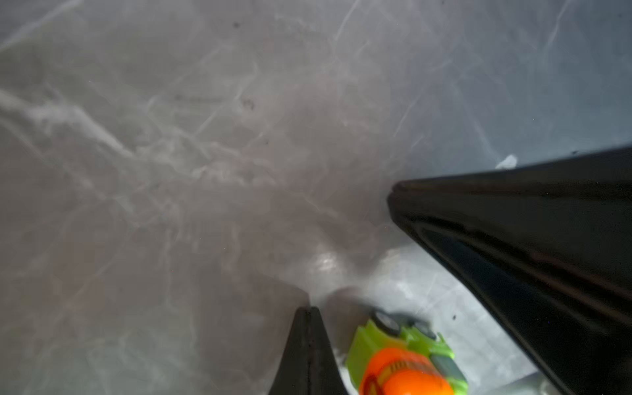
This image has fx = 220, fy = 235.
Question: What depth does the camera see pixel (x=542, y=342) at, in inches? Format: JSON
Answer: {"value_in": 2.4}

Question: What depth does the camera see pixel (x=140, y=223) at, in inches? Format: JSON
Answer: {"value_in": 3.2}

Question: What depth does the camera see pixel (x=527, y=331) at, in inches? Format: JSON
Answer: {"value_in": 2.4}

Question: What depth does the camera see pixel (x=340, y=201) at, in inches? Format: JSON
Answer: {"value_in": 3.8}

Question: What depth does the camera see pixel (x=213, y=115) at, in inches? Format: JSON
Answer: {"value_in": 3.3}

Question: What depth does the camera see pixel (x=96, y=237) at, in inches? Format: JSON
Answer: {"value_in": 3.1}

